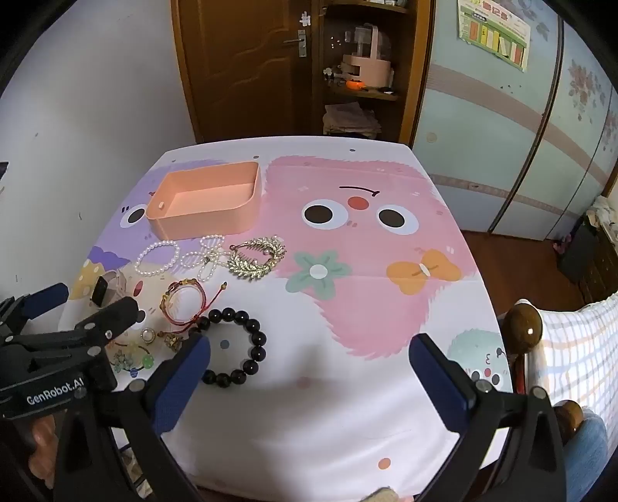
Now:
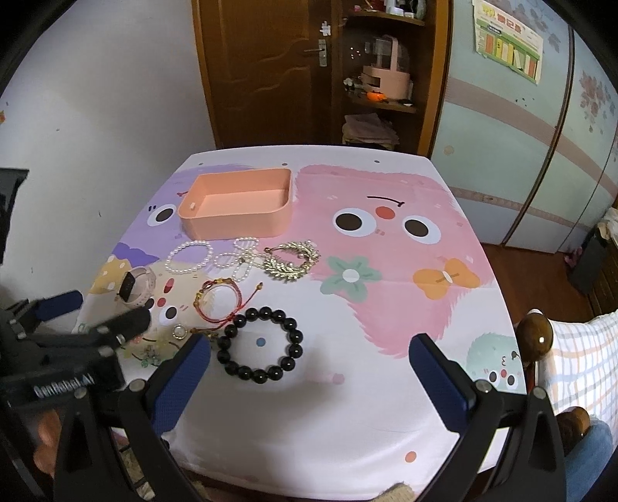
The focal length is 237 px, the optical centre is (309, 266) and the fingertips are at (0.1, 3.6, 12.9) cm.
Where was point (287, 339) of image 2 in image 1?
[249, 341]
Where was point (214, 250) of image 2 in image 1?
[181, 250]
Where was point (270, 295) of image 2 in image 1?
[233, 295]
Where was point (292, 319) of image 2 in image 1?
[255, 321]
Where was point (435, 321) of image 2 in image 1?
[411, 318]
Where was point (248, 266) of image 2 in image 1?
[213, 265]
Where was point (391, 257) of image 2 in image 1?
[363, 250]
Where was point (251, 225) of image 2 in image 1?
[217, 222]
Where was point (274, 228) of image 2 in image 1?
[240, 224]
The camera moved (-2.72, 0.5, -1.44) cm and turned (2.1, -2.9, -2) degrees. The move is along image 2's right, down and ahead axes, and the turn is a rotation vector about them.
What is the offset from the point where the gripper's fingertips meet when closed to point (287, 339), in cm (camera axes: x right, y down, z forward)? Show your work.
Same point in image 1: (249, 341)
Lens distortion: small
Without the rotation = (249, 341) rotated by (-2.1, 2.9, 2) degrees = (258, 348)
Shift in x = 258 - 287 = -29 px
Pixels from centre = 258 - 309 = -51 px
Depth = (focal length * move right - pixels from centre * move ahead) / shift = (237 * (-2.72) - (-51) * (-1.44)) / (-29) = (-644.64 - 73.44) / (-29) = -718.08 / (-29) = 24.8 cm
Right of the camera ~ -2.5 cm
Down from the camera ~ 7.9 cm
Offset = (right, down, depth) - fingertips = (-2.5, 7.9, 24.8) - (0.1, 3.6, 12.9) = (-2.6, 4.3, 11.9) cm
Would closing now pinch that exact spot? no
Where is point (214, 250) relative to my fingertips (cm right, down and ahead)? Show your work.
Same point in image 1: (181, 250)
Lens distortion: too large to triangulate
Depth ~ 32.2 cm
Right of the camera ~ -13.7 cm
Down from the camera ~ -2.2 cm
Offset = (right, down, depth) - fingertips = (-13.7, -2.2, 32.2) - (0.1, 3.6, 12.9) = (-13.8, -5.8, 19.3) cm
Would closing now pinch that exact spot? no
